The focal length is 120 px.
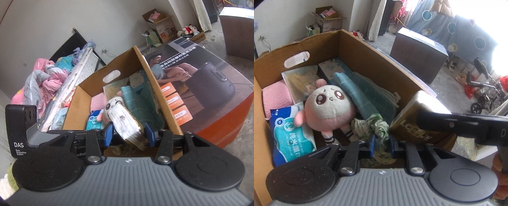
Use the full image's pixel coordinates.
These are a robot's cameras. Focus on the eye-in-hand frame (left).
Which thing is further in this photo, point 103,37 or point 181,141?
point 103,37

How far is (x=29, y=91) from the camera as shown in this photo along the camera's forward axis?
0.86m

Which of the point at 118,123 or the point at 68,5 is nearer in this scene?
the point at 118,123

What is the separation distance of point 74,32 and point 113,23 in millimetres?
684

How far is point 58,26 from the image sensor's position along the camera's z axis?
1.53m

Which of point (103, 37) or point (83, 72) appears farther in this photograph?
point (103, 37)

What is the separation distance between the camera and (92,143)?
0.07 meters

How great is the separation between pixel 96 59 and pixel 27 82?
1167 mm

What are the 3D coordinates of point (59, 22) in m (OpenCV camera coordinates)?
(-1.202, -1.277, 1.486)

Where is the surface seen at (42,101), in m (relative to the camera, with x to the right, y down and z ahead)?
(-0.942, 0.050, 1.029)

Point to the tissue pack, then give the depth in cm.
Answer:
(127, 125), 12.2 cm

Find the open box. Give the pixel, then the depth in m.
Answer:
(158, 98), 0.174 m

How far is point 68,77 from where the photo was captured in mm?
1144

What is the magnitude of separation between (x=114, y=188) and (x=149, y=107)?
235 mm

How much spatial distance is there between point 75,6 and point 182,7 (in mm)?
1593

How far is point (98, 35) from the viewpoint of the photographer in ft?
5.82

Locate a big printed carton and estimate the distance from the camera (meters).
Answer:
[214,89], 0.291 meters

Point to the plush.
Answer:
[113, 101]

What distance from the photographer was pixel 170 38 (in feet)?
5.03

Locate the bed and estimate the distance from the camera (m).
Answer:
(52, 89), 1.147 m

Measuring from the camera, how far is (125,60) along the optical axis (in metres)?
0.43

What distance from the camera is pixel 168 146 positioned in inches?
2.68
